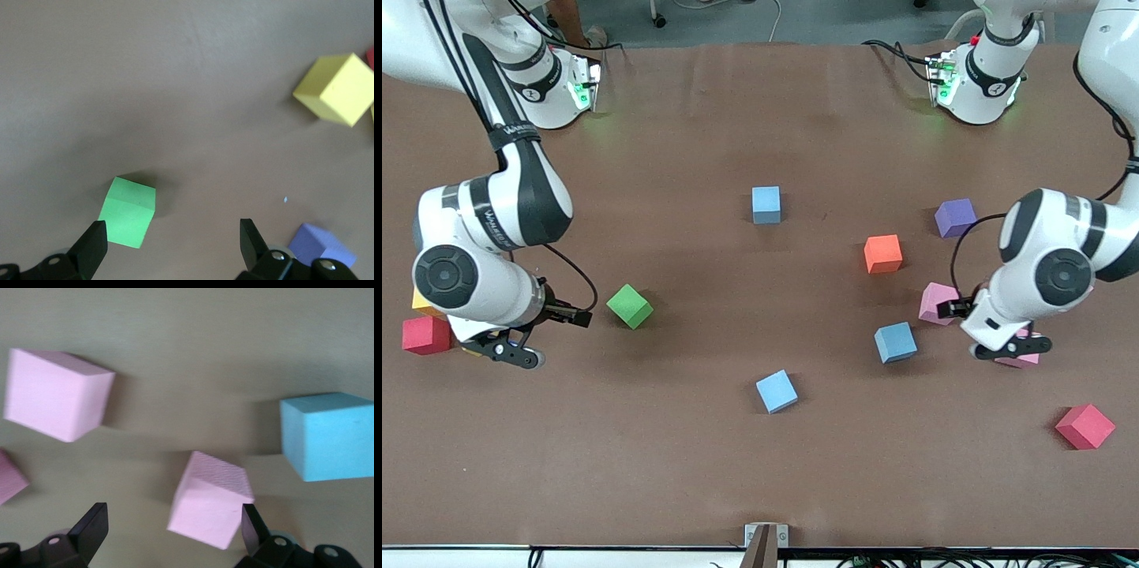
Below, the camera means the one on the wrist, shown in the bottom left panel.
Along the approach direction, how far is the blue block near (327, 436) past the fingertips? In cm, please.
1.8 cm
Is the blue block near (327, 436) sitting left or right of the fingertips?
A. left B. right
B
